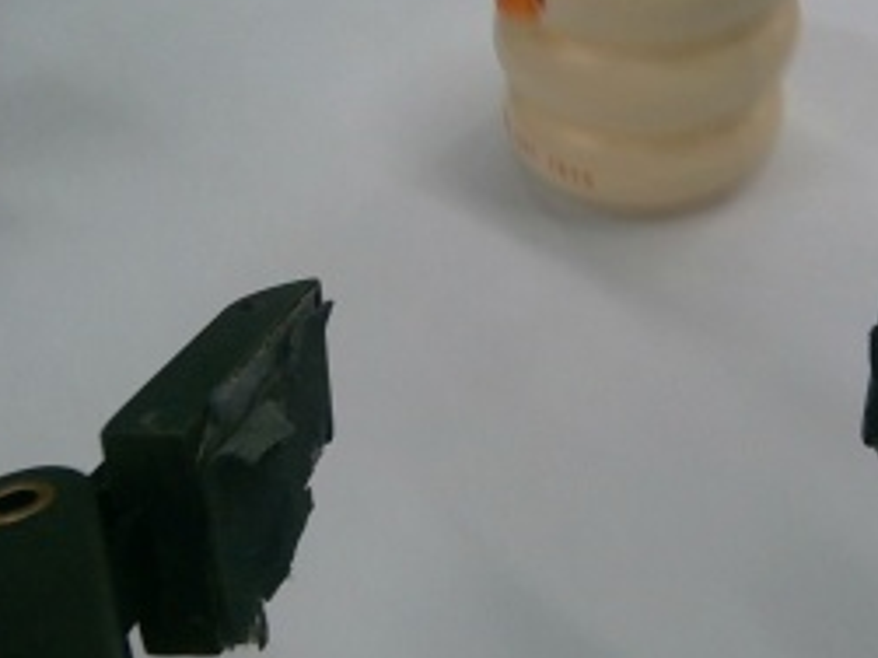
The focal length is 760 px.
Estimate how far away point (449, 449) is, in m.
0.218
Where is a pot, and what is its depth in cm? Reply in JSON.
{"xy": [645, 40], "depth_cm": 21.3}
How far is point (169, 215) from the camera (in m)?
0.295
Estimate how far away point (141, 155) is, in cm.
32.2
